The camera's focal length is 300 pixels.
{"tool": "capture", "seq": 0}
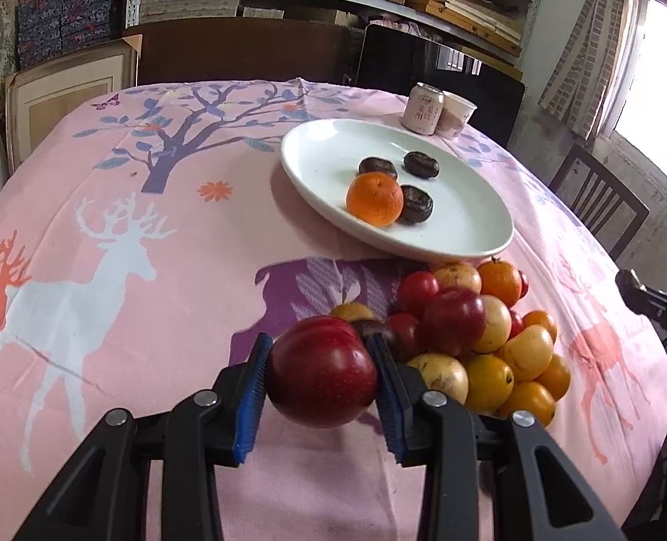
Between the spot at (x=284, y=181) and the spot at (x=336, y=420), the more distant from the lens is the spot at (x=284, y=181).
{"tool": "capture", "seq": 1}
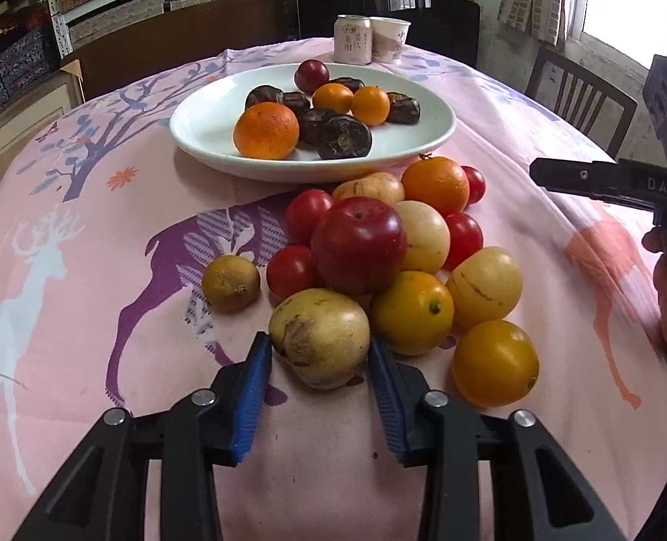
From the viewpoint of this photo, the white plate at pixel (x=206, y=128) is 0.242 m away.
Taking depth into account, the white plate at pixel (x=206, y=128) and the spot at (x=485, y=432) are 0.296 m apart.
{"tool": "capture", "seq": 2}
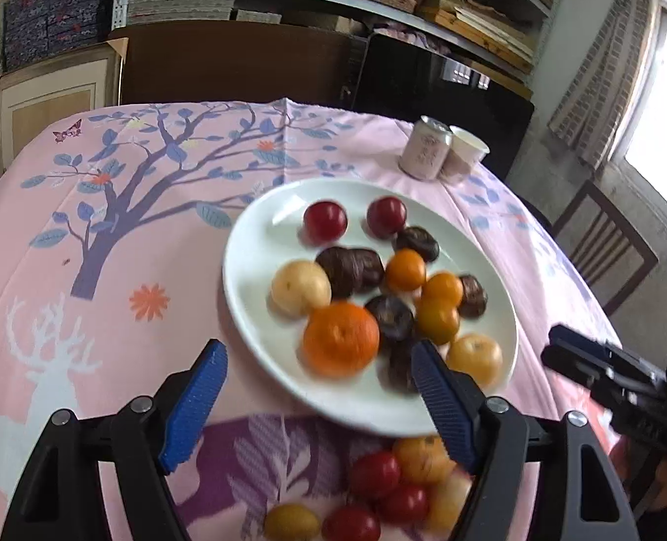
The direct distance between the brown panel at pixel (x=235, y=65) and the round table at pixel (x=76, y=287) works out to 1.005 m.
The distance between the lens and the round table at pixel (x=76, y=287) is 0.177 m.
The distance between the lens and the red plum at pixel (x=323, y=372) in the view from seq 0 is 0.087 m.
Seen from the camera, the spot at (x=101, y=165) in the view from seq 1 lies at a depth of 0.236 m.
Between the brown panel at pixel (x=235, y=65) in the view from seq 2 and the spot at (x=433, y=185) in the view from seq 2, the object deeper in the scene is the brown panel at pixel (x=235, y=65) in the view from seq 2.
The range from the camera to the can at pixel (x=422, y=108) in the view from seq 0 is 0.467 m.
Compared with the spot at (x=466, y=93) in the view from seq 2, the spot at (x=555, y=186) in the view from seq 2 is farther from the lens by 0.170 m.
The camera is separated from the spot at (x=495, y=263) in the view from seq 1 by 0.121 m.
